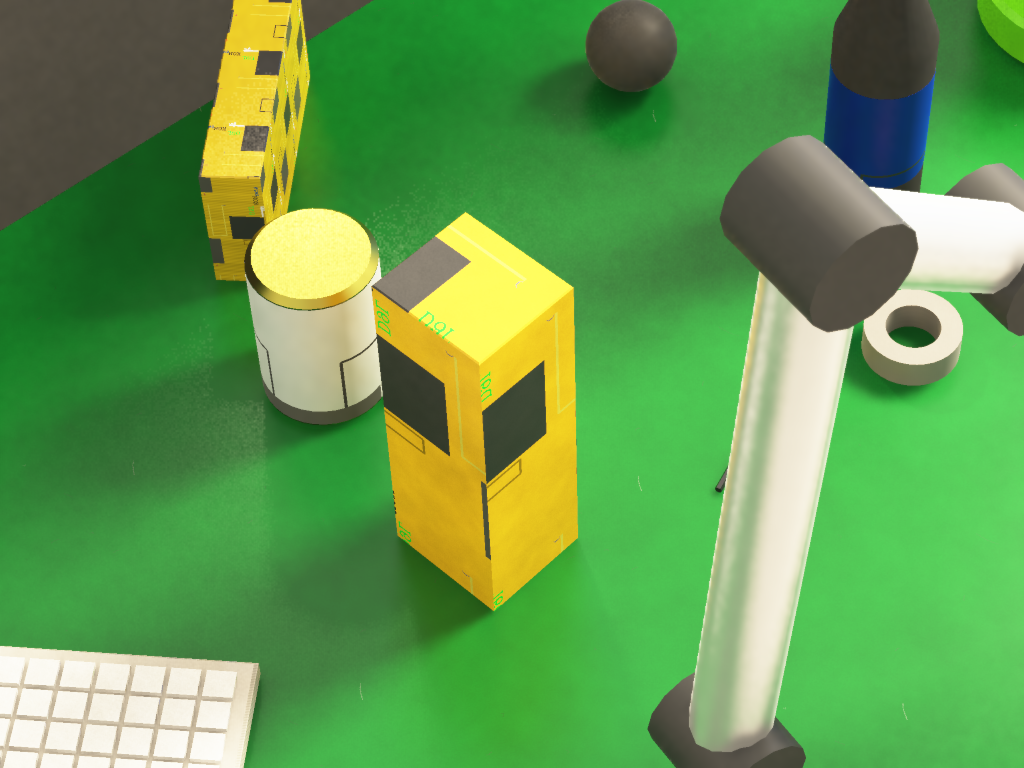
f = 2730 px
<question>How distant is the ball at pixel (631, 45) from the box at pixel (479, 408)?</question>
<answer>41 centimeters</answer>
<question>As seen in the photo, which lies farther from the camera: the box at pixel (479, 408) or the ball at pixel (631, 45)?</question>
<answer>the ball</answer>
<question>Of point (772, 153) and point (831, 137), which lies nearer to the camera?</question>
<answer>point (772, 153)</answer>
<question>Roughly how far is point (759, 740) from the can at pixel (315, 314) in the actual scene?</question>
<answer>37 centimeters</answer>
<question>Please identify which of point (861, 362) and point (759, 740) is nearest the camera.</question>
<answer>point (759, 740)</answer>
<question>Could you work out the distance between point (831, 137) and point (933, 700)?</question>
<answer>35 centimeters</answer>
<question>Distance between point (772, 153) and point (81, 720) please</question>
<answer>57 centimeters</answer>
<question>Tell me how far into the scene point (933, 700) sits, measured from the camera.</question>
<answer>143 centimeters</answer>
